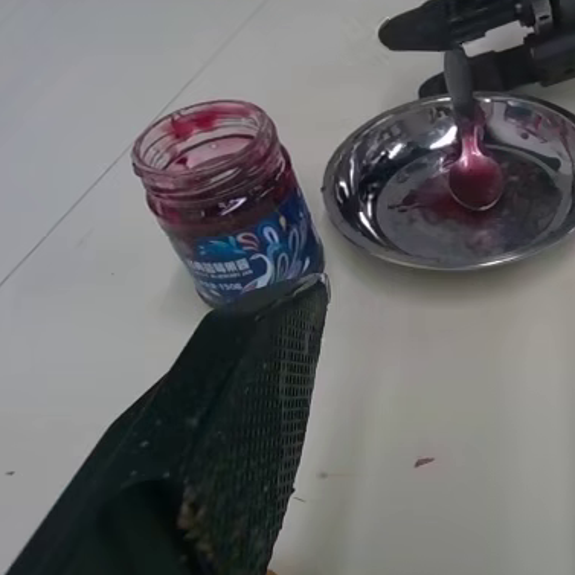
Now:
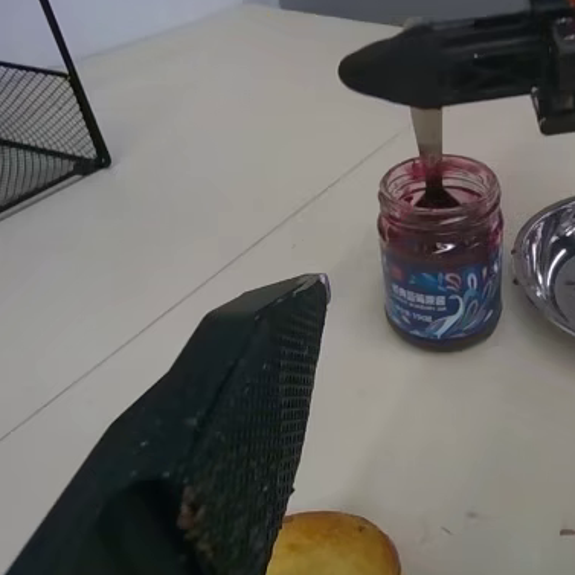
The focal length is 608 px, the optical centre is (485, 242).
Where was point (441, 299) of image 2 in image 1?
[243, 263]
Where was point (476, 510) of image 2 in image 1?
[329, 468]
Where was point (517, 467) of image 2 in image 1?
[365, 412]
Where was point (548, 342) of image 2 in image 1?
[379, 274]
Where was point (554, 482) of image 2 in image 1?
[404, 416]
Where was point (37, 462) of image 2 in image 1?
out of view
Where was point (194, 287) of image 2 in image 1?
out of view
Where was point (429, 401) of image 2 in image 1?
hidden
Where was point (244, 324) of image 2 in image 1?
on the gripper
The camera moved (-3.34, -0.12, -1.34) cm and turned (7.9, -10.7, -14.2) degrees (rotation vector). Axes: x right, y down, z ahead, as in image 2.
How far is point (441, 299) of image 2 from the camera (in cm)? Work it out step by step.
In image 1: (243, 263)
Lens distortion: small
Without the rotation = (243, 263) rotated by (-7.9, 10.7, 14.2) degrees = (357, 300)
Parallax in x = 357 - 441 = -84 px
Pixels from centre = 357 - 485 = -128 px
Depth = (focal length * move right - pixels from centre * move ahead) / parallax = (608 * (-3.34) - (-128) * (-1.34)) / (-84) = (-2030.72 - 171.52) / (-84) = -2202.24 / (-84) = 26.2 cm
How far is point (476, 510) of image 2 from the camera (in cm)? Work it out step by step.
In image 1: (329, 468)
Lens distortion: small
Without the rotation = (329, 468) rotated by (-7.9, 10.7, 14.2) degrees = (378, 524)
Parallax in x = 378 - 476 = -98 px
Pixels from centre = 378 - 485 = -107 px
Depth = (focal length * move right - pixels from centre * move ahead) / parallax = (608 * (-3.34) - (-107) * (-1.34)) / (-98) = (-2030.72 - 143.38) / (-98) = -2174.1 / (-98) = 22.2 cm
